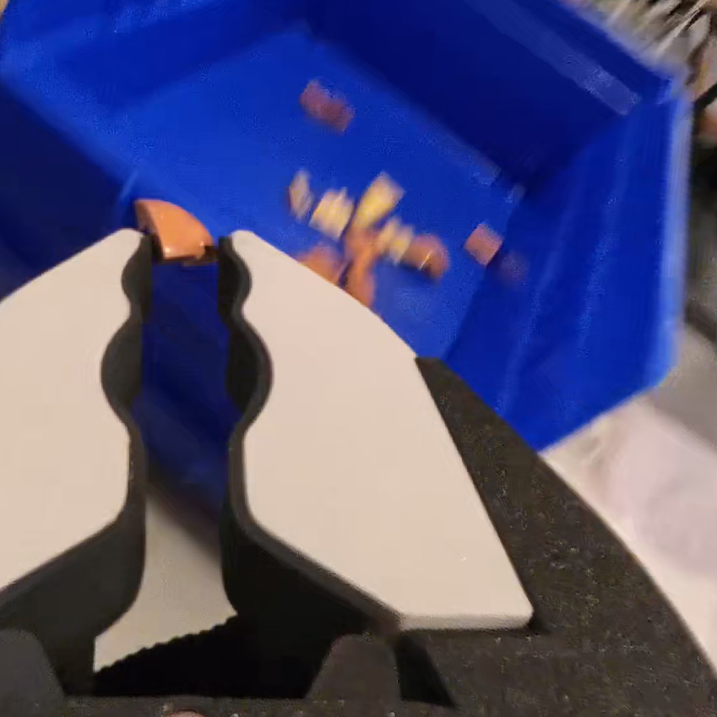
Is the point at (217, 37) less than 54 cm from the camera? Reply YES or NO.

YES

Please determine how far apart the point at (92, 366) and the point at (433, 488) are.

4.5 cm

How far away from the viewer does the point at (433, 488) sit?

8.3 cm

